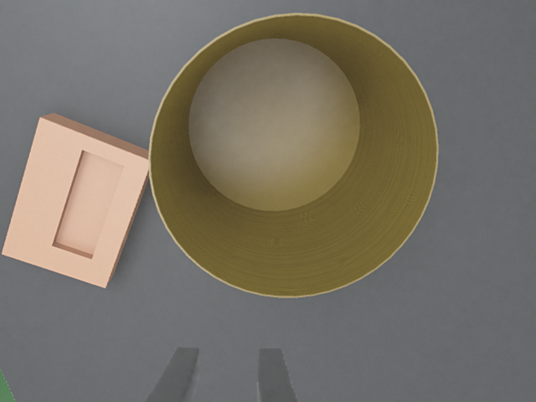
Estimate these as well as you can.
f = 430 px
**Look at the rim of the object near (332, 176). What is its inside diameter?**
about 189 mm

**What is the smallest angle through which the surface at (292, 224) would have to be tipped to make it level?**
about 86 degrees

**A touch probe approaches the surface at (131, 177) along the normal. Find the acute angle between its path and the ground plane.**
about 90 degrees

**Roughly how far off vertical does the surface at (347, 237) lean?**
about 1 degree

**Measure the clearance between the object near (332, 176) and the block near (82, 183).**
about 31 mm

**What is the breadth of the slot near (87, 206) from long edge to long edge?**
about 41 mm

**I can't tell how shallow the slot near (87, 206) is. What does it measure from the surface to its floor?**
about 10 mm

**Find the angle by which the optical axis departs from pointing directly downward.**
about 19 degrees

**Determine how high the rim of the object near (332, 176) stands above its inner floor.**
about 164 mm

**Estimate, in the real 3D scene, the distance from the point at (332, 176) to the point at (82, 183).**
about 254 mm

